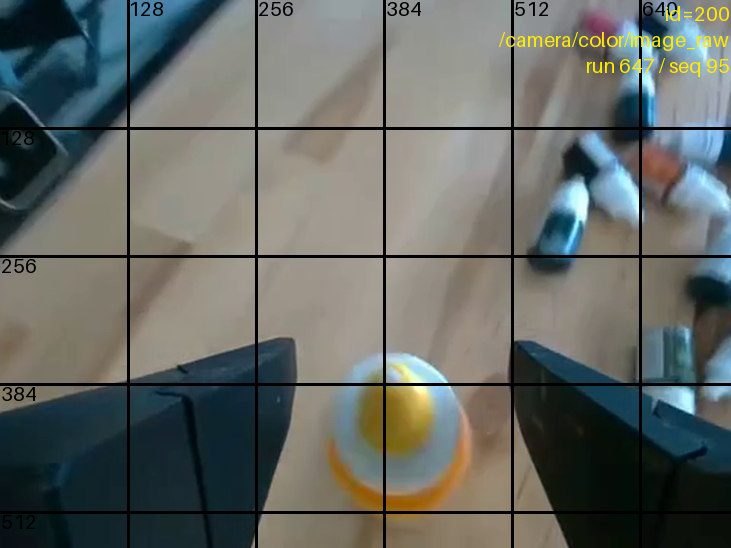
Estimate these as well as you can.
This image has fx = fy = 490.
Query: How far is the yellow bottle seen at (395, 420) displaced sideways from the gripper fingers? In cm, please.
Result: left by 0.4cm
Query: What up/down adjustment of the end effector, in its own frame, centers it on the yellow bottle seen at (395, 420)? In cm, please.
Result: down by 0.8cm
